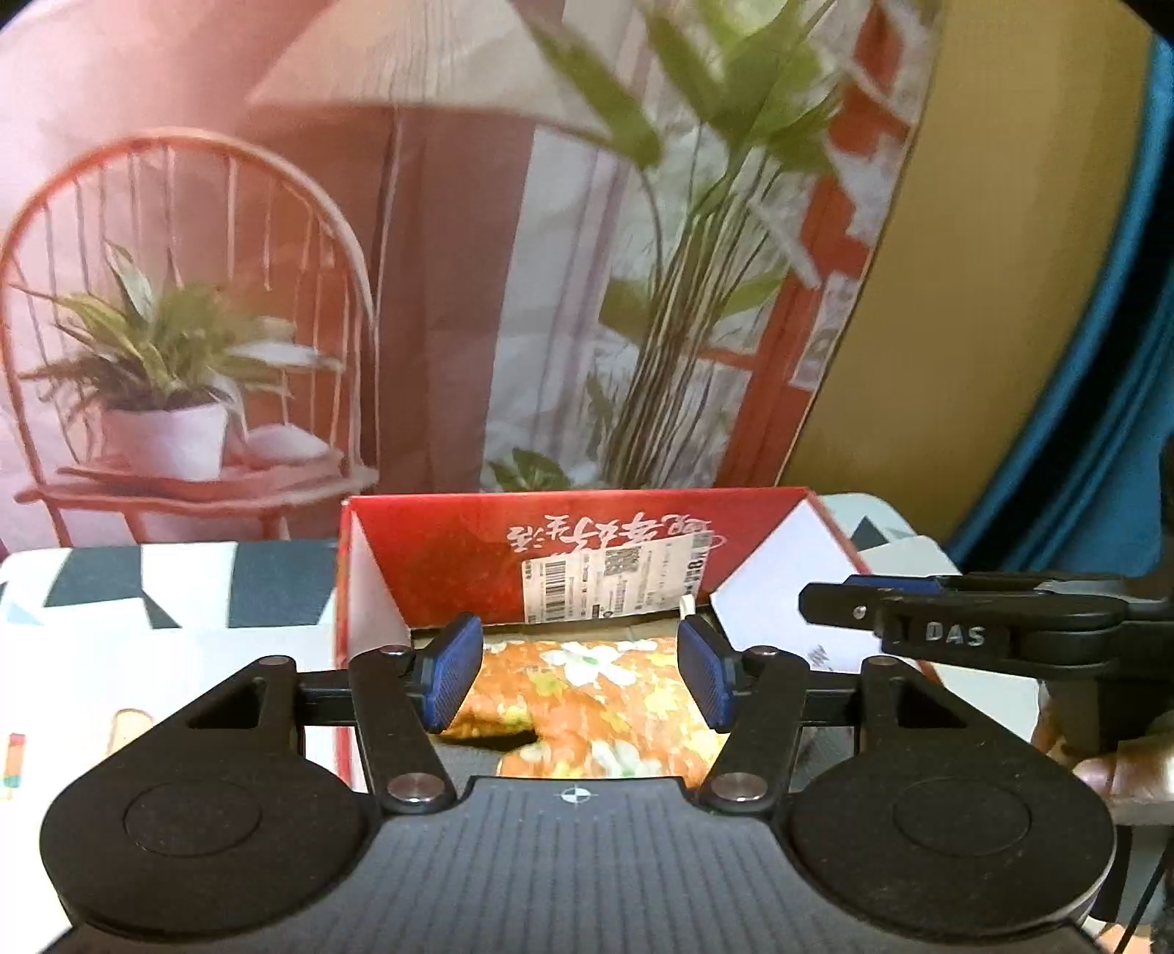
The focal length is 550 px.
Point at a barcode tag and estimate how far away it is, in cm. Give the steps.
Location: (637, 577)
Endpoints: (523, 595), (704, 567)
Apparent size = √((704 − 523)² + (595 − 567)²) = 183 px
True size ≈ 13.0 cm
Distance from the camera = focal length × true size ÷ apparent size = 550 × 13.0 ÷ 183 = 39.1 cm
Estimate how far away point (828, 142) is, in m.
0.407
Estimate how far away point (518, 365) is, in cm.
49.9
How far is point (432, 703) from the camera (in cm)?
9.1
